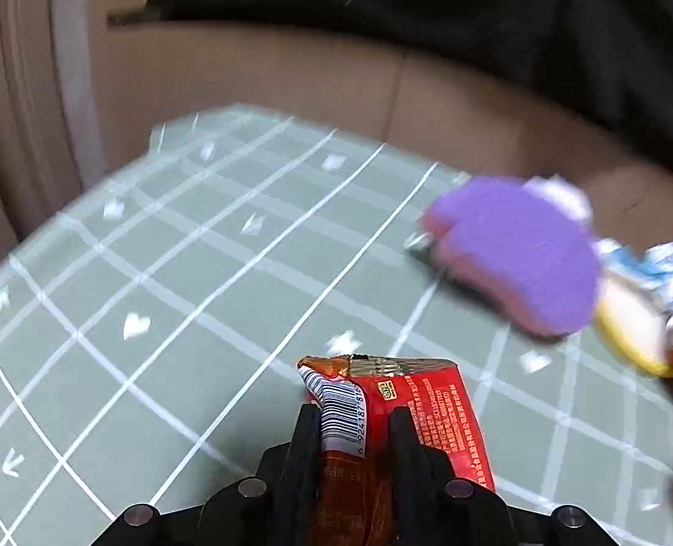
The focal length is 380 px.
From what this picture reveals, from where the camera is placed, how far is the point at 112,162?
55.5 centimetres

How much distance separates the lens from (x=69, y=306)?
0.17 metres

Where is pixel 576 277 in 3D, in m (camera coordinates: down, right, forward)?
(-0.001, 0.125, 0.169)

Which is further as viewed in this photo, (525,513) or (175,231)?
(175,231)

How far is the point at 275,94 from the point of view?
350mm

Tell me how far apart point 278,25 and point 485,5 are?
193mm

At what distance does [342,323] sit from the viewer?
182mm

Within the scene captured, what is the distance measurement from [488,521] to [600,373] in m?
0.17

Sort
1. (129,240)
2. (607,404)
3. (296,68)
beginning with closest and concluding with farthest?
(607,404) < (129,240) < (296,68)

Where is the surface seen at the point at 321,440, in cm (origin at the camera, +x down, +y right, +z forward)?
(4.8, -0.5, 10.1)

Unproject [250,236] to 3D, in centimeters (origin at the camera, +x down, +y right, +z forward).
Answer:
(-2.2, -5.1, 22.0)

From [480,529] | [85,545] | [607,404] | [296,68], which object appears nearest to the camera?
[480,529]

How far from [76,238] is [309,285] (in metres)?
0.16

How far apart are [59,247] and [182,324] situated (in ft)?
0.39

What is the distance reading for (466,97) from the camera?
0.27 m

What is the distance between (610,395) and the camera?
16.4 cm

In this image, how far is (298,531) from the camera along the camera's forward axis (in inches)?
2.54

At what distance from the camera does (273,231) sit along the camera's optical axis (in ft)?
0.74

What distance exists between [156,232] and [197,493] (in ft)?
0.52

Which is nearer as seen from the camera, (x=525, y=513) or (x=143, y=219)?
(x=525, y=513)

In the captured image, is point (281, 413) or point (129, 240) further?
point (129, 240)

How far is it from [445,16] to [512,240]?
185 mm

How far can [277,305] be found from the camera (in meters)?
0.19
